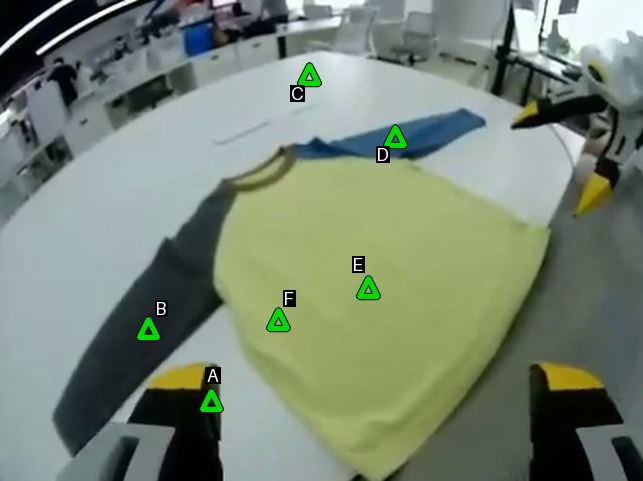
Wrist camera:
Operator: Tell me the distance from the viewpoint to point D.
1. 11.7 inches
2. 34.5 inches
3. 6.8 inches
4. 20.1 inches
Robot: 4
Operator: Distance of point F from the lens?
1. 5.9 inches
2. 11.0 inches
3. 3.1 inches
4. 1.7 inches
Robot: 2
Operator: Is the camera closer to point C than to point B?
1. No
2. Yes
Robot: 1
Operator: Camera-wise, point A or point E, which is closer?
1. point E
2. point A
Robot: 2
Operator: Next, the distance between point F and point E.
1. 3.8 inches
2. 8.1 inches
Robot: 1
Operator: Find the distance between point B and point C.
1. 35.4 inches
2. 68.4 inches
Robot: 1
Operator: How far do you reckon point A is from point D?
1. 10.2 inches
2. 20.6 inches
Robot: 2
